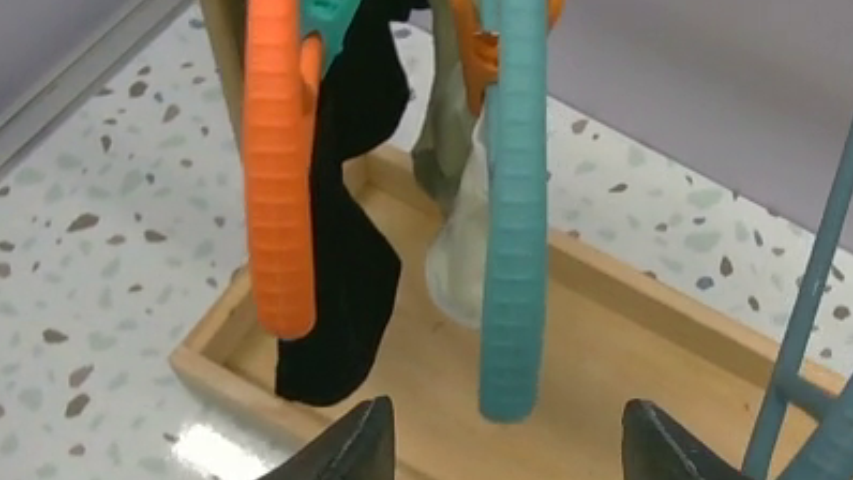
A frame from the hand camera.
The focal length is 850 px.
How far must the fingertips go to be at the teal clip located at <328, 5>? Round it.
16cm

